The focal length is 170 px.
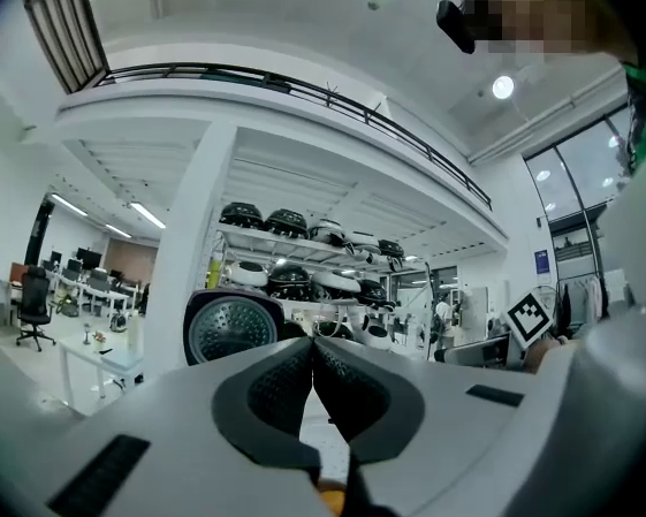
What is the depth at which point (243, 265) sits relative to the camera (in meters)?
1.10

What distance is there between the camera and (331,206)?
273.1 centimetres

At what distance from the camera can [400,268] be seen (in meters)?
1.43

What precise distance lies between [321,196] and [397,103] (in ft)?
8.81

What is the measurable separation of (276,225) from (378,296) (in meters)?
0.95

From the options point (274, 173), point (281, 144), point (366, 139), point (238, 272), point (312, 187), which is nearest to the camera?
point (238, 272)

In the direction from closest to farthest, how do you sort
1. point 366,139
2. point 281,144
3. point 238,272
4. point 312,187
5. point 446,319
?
point 238,272 → point 281,144 → point 366,139 → point 312,187 → point 446,319

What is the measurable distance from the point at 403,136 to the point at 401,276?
5291 millimetres

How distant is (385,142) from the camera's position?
1.49 meters

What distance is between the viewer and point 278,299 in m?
1.08

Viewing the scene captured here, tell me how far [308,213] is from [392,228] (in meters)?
1.69

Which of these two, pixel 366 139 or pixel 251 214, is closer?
pixel 251 214

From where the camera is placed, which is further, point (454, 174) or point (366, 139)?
point (454, 174)

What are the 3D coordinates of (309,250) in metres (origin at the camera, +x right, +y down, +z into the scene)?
(-0.115, -0.067, 1.449)

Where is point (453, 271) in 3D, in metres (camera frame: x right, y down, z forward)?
(3.927, 0.391, 4.665)

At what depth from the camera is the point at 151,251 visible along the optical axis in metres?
4.68

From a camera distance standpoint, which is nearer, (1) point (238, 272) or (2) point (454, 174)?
(1) point (238, 272)

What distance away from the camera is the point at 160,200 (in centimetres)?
246.5

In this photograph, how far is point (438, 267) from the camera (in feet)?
16.16

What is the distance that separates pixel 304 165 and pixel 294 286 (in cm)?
144.5

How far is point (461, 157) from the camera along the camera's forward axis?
3.54m

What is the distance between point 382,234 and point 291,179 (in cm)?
237.2

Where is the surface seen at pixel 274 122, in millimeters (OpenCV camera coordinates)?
(-372, -1098, 1155)
